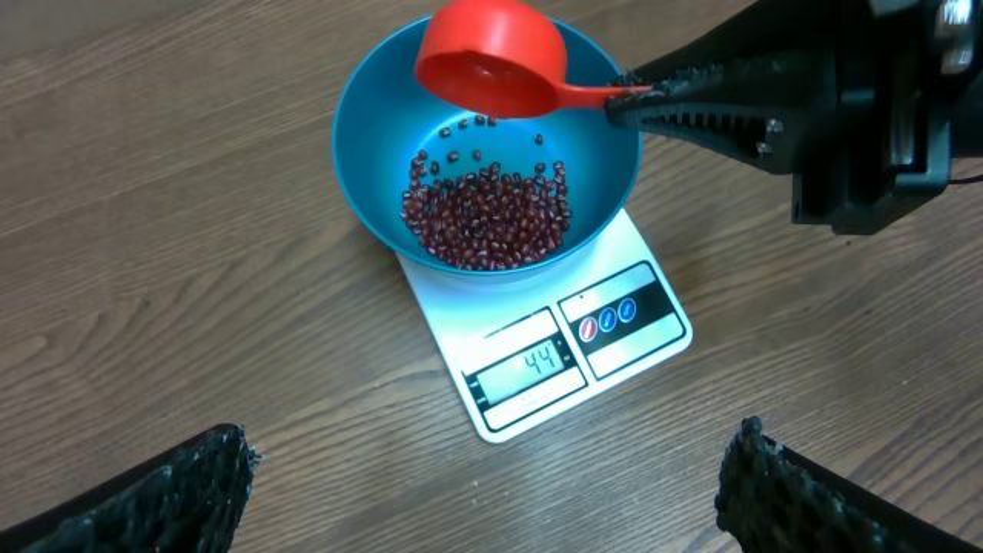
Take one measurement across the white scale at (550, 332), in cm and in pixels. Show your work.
True size ~ 15.2 cm
Edge pixels: (442, 354), (652, 255)
Size in pixels = sqrt((652 - 442)**2 + (354 - 255)**2) = 232 px
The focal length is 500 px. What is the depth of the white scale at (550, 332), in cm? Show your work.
Depth = focal length * true size / size in pixels = 500 * 15.2 / 232 = 32.8 cm
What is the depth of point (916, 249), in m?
0.355
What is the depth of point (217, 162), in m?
0.384
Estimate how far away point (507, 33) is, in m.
0.186
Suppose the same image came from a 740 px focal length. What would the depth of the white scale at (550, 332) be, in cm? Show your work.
Depth = focal length * true size / size in pixels = 740 * 15.2 / 232 = 48.5 cm
